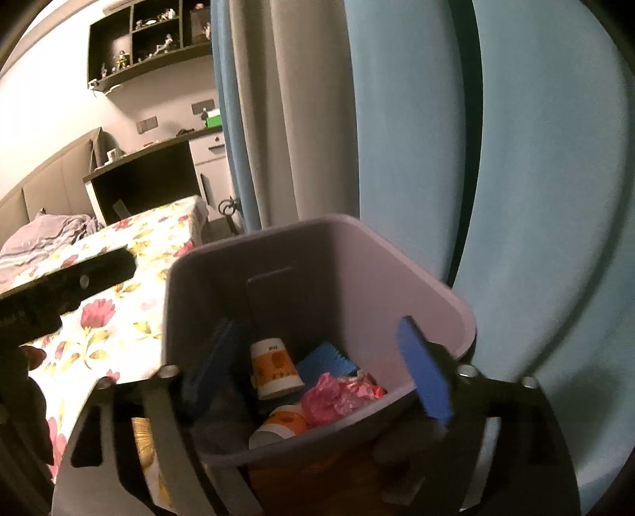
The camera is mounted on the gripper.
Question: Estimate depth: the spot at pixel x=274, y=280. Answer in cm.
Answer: 32.1 centimeters

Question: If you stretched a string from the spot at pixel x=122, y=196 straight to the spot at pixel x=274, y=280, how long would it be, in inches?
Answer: 66.0 inches

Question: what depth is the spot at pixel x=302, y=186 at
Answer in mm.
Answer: 336 millimeters

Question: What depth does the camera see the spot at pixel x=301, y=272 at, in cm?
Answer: 33.4 centimeters

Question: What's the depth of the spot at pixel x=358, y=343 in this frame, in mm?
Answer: 368 millimeters

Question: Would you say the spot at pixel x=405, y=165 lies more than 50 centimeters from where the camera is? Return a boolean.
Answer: false

